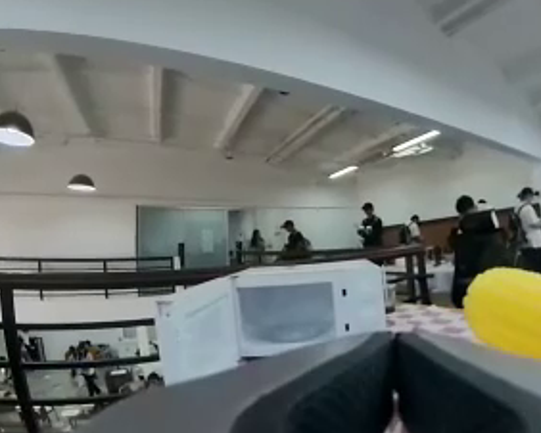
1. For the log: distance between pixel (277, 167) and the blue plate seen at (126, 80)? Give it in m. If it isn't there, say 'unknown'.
unknown
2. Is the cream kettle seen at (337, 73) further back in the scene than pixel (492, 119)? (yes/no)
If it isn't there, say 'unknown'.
unknown
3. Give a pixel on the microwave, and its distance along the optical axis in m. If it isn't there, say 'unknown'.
(282, 309), 0.9 m
